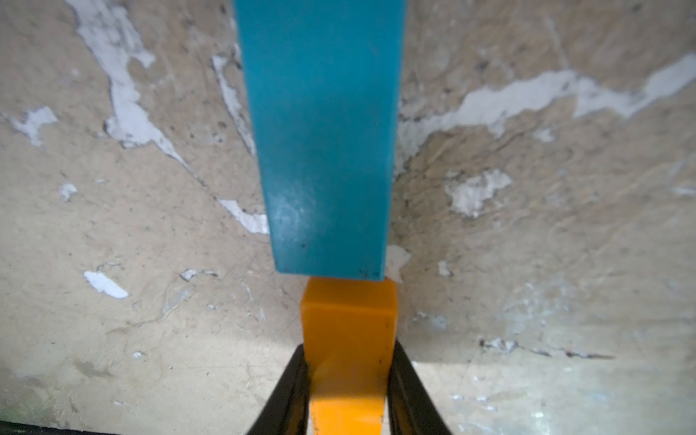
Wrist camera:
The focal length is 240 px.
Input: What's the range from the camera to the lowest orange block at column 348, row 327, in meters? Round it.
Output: 0.07 m
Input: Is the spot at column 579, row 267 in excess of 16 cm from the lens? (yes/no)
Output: no
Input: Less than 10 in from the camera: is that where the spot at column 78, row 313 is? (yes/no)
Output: yes
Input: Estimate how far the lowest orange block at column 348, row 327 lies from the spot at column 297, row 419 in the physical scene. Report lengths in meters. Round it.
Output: 0.03 m
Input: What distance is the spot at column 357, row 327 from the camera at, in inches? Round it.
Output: 3 in
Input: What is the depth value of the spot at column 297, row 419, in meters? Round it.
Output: 0.07 m
